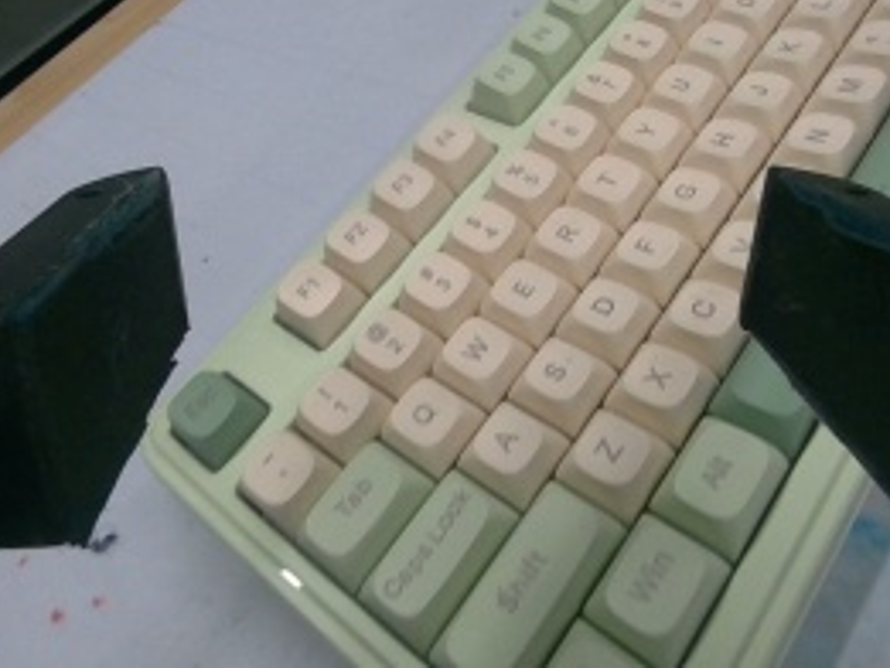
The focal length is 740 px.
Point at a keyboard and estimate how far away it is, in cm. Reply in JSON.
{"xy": [489, 437], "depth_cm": 15.5}
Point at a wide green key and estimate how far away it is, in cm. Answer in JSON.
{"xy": [523, 601], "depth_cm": 13.3}
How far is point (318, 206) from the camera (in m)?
0.264
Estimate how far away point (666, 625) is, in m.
0.125
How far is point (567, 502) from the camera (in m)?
0.142
